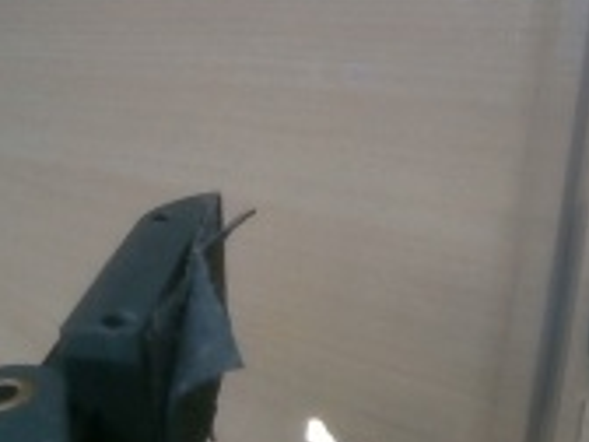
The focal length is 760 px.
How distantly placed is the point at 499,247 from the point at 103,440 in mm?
78

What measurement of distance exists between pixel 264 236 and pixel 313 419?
0.124 ft

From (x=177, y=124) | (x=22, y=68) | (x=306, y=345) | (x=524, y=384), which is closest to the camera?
(x=524, y=384)

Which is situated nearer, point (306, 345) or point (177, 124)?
point (306, 345)

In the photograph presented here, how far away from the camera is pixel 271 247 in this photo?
5.92 inches

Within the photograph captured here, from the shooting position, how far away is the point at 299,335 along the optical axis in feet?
0.460

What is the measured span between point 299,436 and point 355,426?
0.011 meters

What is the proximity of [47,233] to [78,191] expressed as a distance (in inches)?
0.48

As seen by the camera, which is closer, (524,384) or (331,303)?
(524,384)

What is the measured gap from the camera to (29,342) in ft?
0.566

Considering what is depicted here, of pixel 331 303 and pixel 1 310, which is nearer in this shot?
pixel 331 303

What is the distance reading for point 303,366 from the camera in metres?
0.137

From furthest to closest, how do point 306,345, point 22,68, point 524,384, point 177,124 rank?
point 22,68 → point 177,124 → point 306,345 → point 524,384

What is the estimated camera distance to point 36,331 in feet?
0.566

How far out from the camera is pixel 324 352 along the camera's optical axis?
0.136 m

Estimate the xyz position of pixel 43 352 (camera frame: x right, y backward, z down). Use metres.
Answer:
(-0.054, -0.169, 0.028)

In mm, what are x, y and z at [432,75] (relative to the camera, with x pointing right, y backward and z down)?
(27, -147, -28)

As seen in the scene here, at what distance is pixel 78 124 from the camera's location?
0.193m

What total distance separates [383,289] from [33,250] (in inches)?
3.57

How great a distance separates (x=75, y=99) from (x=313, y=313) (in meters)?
0.095

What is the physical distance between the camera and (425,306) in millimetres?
130

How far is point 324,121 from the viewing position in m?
0.156

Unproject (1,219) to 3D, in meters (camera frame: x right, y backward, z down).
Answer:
(-0.072, -0.193, -0.001)
